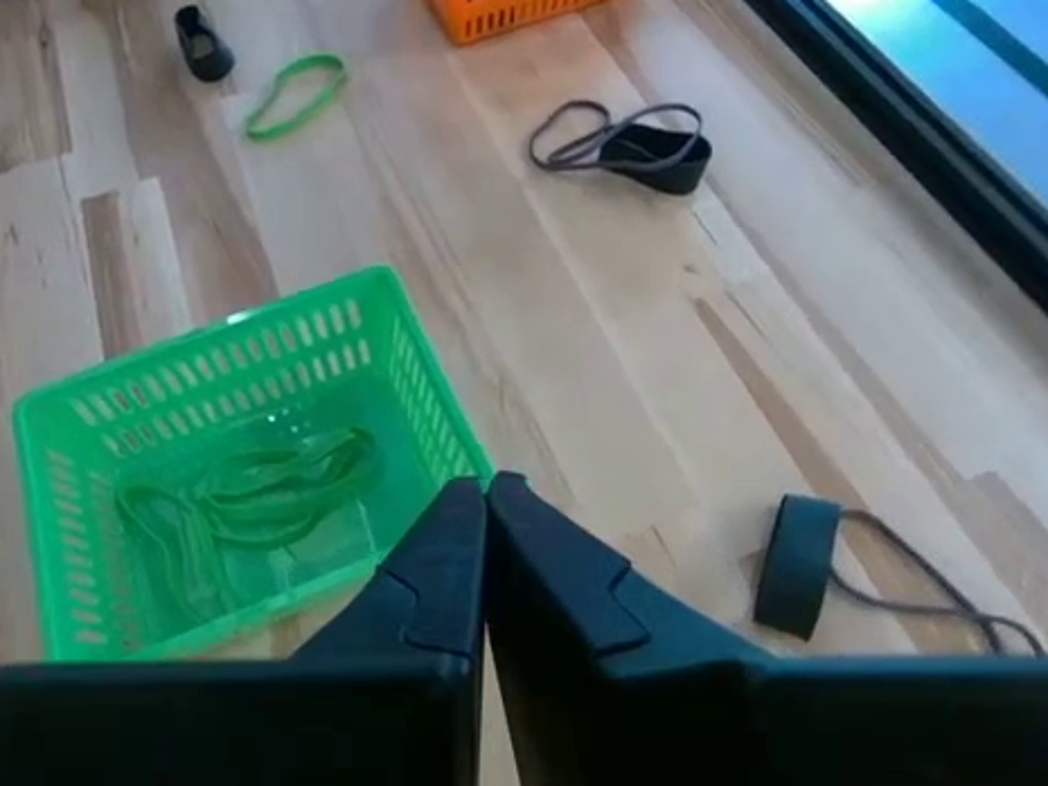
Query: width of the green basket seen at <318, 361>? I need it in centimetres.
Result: 14.9 centimeters.
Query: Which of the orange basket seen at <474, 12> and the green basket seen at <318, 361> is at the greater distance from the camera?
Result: The orange basket.
